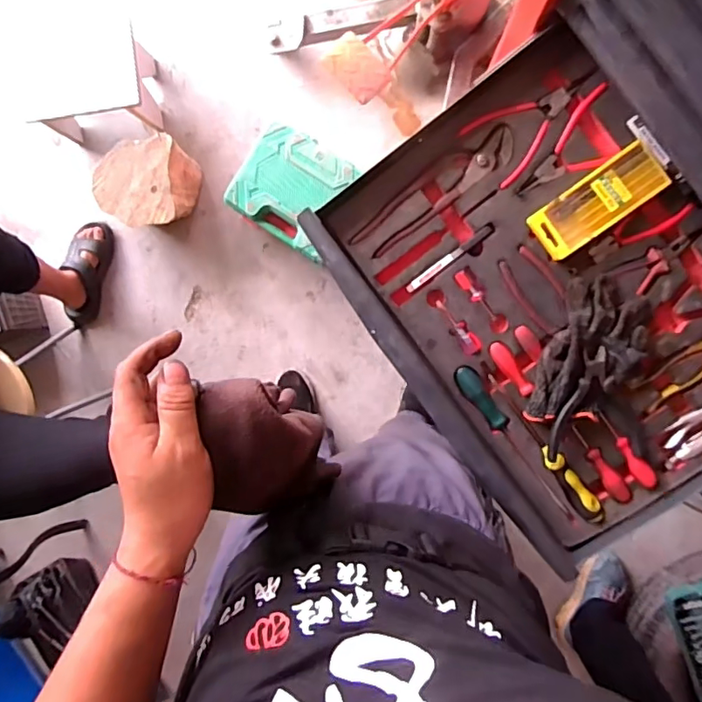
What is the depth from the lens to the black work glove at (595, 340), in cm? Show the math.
Edge pixels: (607, 276), (547, 423)
Actual span across the view ≈ 20.0 cm
Span in pixels = √((607 − 547)² + (423 − 276)²) = 159 px
Focal length ≈ 530 px
Distance from the camera = focal length × actual span ÷ span in pixels = 530 × 20.0 ÷ 159 = 66.7 cm
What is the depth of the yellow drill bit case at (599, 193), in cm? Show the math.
Edge pixels: (540, 244), (657, 160)
Actual span across the view ≈ 17.9 cm
Span in pixels = √((657 − 540)² + (244 − 160)²) = 144 px
Distance from the camera = focal length × actual span ÷ span in pixels = 530 × 17.9 ÷ 144 = 65.9 cm
